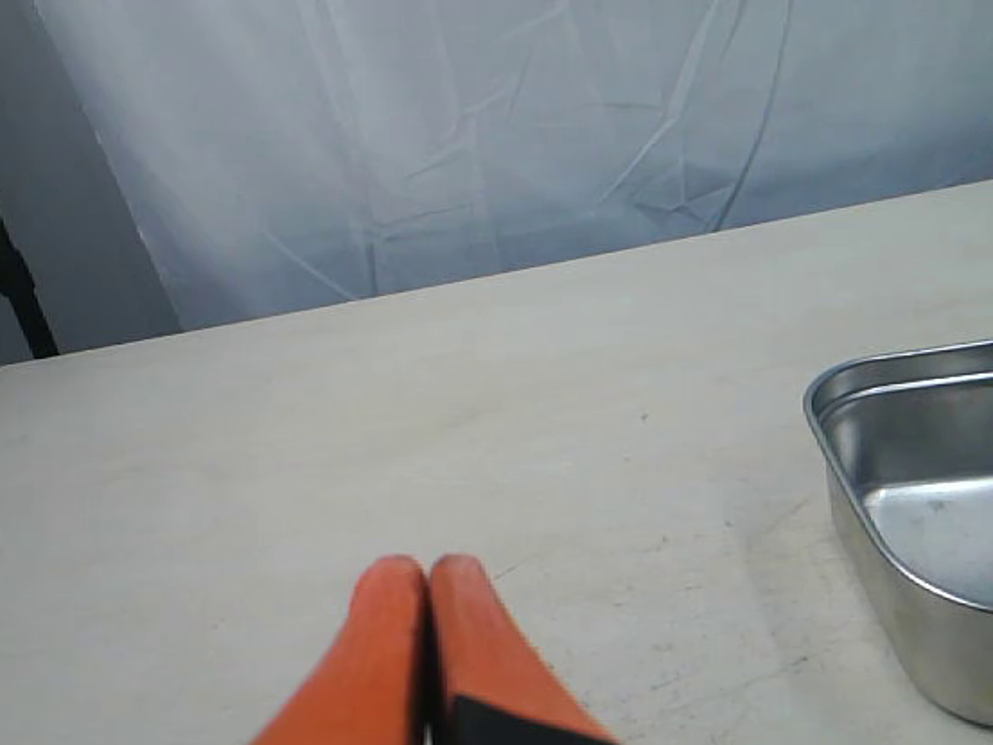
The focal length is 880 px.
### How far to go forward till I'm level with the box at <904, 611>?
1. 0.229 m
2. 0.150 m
2

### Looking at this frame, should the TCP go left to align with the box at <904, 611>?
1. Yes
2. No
2

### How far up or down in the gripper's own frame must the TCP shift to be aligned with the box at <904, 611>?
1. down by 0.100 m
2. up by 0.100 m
1

